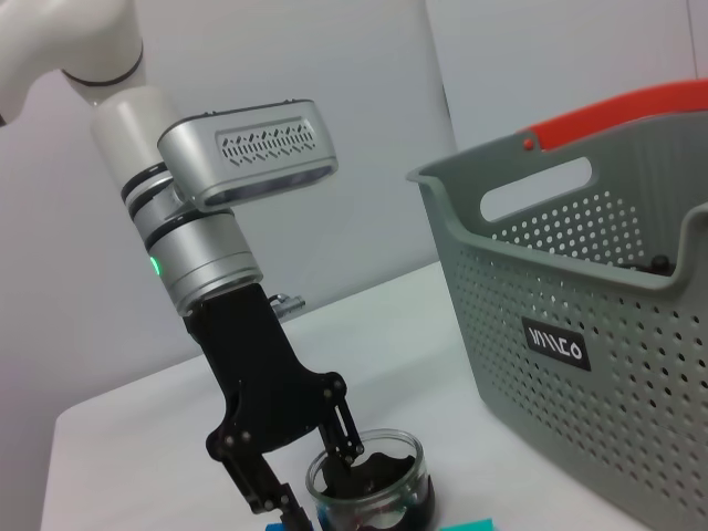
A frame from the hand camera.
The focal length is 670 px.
Query: What distance is pixel (113, 457) from the camera at? Answer in cm. Round it. Don't use digits.
Result: Sixty-six centimetres.
Query: What distance is pixel (226, 313) from the camera at? Answer in cm. Round it. Don't use digits.
Result: Forty centimetres.
Query: What distance is pixel (549, 29) from the camera at? Answer in cm. Round it. Don't use digits.
Result: Seventy centimetres.
Query: What distance is pixel (225, 351) from the camera at? Answer in cm. Round it. Don't use digits.
Result: Forty centimetres.
